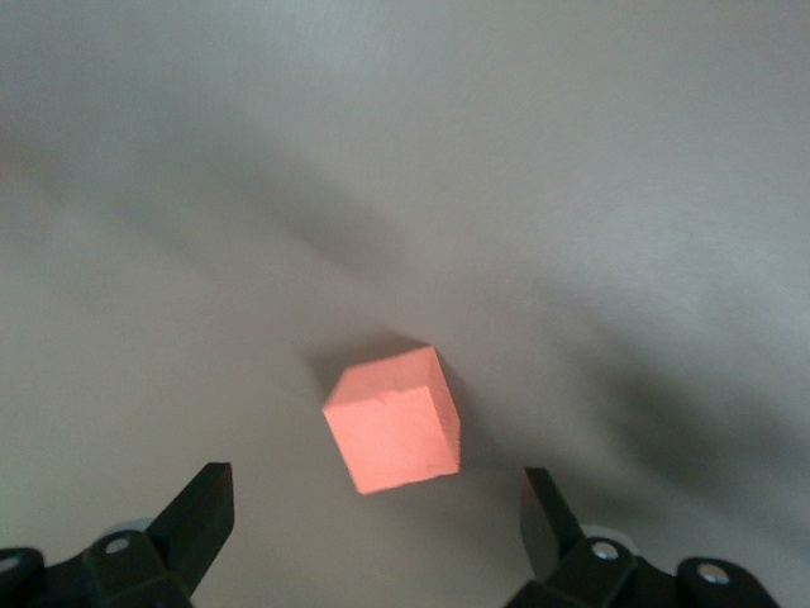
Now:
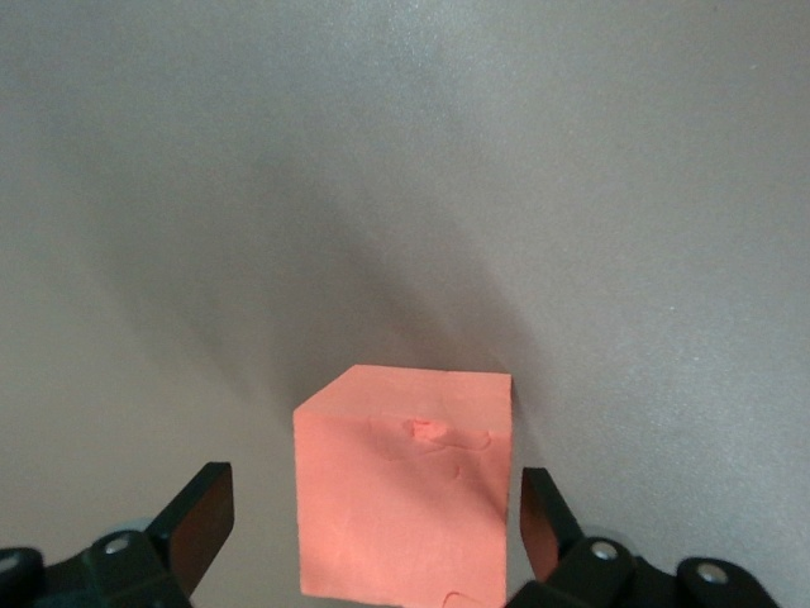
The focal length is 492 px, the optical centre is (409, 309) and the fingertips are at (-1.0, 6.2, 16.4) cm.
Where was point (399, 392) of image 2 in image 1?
[372, 379]
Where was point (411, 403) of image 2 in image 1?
[380, 384]
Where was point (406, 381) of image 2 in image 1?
[375, 371]
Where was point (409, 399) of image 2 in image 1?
[378, 382]
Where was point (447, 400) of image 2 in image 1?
[398, 377]
